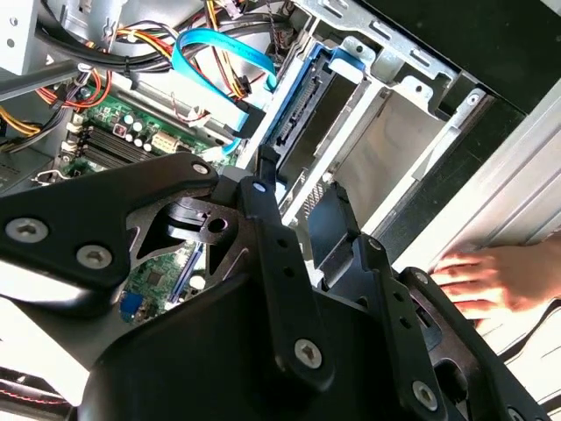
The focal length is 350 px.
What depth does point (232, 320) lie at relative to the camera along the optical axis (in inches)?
2.84

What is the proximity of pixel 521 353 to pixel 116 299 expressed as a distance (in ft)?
1.966

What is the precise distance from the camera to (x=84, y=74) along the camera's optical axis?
28.3cm

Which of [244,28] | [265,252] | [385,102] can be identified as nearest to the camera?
[265,252]

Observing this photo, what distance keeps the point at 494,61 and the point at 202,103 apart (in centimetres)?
12.6

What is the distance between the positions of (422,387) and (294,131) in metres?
0.141

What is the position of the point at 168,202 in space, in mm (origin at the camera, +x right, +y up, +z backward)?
(-31, 2, -97)

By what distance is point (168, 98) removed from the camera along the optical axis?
0.321 m

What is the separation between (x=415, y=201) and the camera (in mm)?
183

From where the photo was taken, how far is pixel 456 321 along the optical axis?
10.5 cm

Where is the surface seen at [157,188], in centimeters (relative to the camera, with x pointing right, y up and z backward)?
(-3.2, 0.5, -9.2)

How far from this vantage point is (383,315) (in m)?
0.087

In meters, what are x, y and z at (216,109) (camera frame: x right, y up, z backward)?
(-0.024, 0.039, -0.134)

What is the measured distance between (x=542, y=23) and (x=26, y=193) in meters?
0.190

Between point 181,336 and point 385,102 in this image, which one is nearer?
point 181,336

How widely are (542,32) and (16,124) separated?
13.65 inches

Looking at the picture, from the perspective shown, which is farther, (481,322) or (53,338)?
(481,322)

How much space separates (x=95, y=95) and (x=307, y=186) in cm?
21.2

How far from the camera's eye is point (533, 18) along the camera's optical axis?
0.461 feet

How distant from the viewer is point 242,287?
0.266 ft

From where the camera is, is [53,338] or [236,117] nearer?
[53,338]

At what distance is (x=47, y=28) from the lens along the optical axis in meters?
0.206

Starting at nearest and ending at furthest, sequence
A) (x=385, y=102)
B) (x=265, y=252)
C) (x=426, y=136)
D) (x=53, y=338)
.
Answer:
(x=53, y=338), (x=265, y=252), (x=426, y=136), (x=385, y=102)
